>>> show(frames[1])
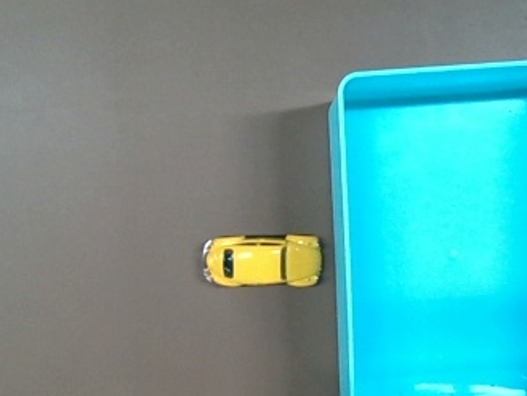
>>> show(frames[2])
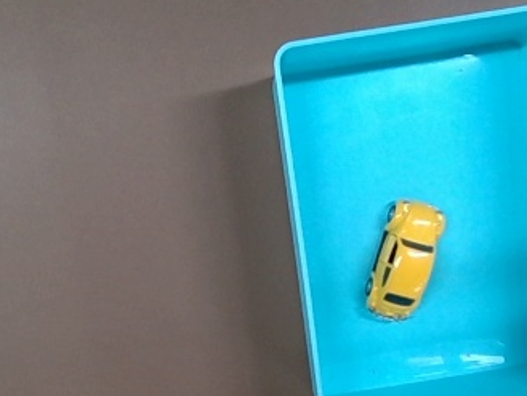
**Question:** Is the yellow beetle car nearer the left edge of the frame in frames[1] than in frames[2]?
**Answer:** yes

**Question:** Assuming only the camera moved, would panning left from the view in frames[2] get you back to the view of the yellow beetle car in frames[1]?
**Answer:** no

